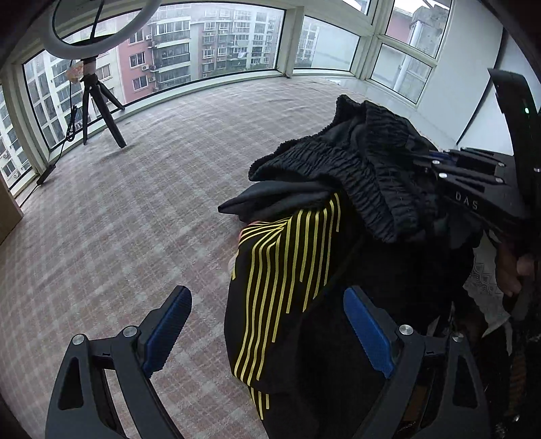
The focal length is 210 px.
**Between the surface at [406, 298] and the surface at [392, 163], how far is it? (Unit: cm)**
around 11.8 centimetres

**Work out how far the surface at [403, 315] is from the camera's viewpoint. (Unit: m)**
around 0.144 metres

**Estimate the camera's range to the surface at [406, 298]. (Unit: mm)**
around 145 millimetres

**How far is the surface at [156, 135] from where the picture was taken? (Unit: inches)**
around 14.8 inches

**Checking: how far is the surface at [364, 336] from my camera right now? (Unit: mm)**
around 78 millimetres

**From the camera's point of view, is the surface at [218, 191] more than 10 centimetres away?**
yes

